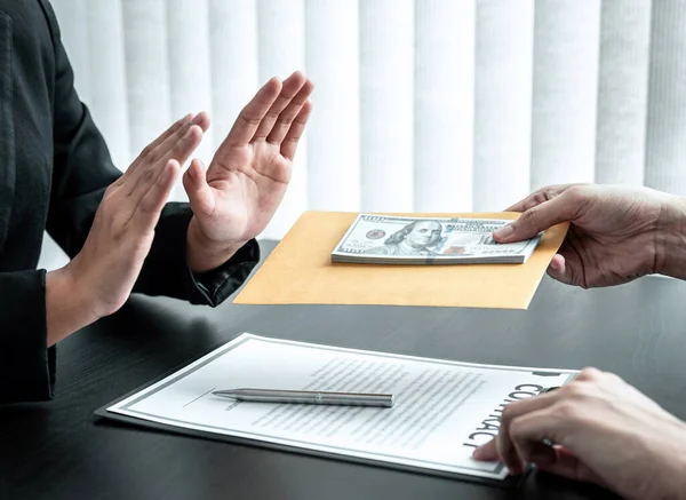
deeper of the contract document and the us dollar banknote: The us dollar banknote.
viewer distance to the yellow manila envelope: 106 cm.
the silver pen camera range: 99 cm.
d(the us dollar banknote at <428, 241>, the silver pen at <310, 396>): 19 cm.
